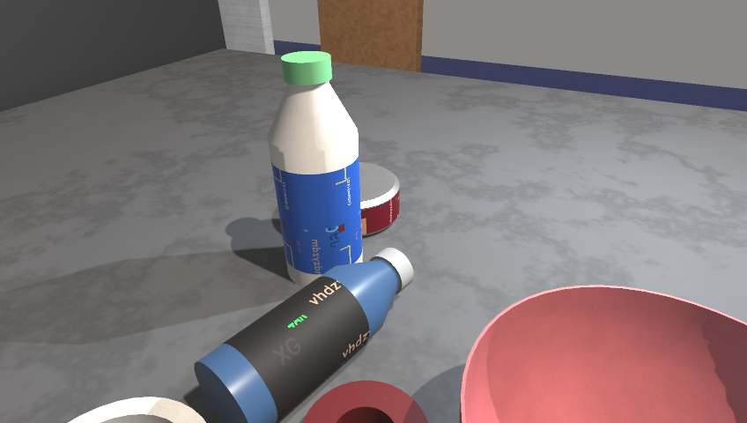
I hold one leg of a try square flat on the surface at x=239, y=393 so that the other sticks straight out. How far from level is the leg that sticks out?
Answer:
50°
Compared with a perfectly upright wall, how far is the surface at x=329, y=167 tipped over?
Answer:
0°
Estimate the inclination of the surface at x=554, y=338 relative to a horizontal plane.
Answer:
72°
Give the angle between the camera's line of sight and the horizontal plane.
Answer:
32°
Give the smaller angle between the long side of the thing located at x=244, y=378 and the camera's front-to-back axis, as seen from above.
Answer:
41°
